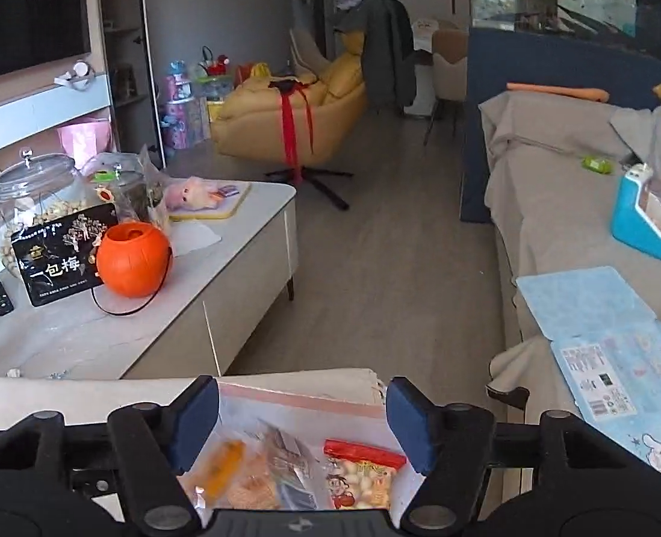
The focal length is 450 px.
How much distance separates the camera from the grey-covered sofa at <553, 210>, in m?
The camera is 1.071m from the grey-covered sofa at <553, 210>.
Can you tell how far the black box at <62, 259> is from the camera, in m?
Close to 0.812m.
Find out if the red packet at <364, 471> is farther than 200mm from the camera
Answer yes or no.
Yes
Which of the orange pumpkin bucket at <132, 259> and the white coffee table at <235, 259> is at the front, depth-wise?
The orange pumpkin bucket.
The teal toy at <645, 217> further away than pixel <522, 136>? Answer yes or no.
No
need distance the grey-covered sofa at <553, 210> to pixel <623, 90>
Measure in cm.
approx 93.9cm
